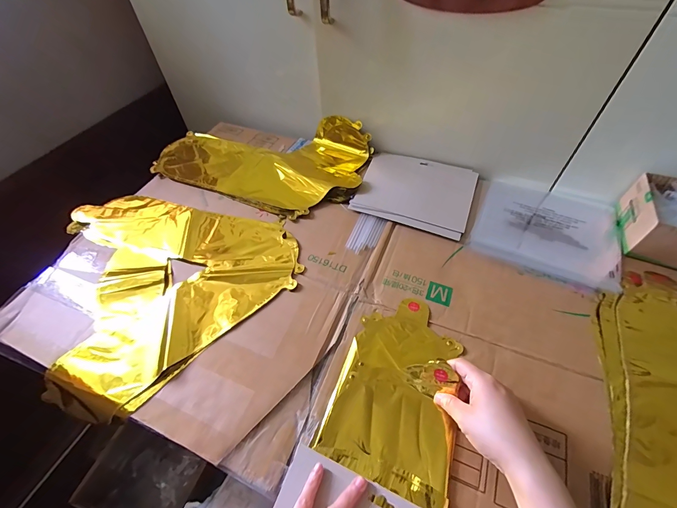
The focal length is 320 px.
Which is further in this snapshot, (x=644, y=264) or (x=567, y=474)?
(x=644, y=264)

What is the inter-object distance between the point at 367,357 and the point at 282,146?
0.498 meters

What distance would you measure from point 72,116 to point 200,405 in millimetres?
1035

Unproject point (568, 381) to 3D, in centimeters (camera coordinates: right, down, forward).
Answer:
(27.3, 15.1, 37.7)

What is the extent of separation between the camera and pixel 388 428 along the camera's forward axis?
1.165ft

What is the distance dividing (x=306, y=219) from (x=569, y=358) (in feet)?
1.384

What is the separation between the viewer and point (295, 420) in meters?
0.367

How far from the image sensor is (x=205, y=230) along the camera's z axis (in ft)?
1.759

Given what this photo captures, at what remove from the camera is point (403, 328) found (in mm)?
419

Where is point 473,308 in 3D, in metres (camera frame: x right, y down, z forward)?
(0.185, 0.074, 0.439)

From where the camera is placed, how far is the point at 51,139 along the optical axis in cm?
86.1

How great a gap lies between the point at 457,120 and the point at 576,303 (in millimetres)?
412

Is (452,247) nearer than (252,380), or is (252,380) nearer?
(252,380)

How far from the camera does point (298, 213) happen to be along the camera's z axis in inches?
21.94

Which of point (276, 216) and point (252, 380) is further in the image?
point (276, 216)

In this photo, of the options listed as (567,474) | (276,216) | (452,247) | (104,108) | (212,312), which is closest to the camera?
(567,474)

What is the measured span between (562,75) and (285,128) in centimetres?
100.1

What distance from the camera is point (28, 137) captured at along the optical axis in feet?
2.576

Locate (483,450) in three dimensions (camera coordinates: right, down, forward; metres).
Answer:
(0.133, 0.181, 0.294)

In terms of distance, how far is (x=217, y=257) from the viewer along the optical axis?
1.651ft

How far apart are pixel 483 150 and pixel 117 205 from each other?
732 mm

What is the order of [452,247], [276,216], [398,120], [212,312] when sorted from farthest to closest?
[398,120] > [276,216] > [452,247] > [212,312]

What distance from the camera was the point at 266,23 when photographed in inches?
43.99
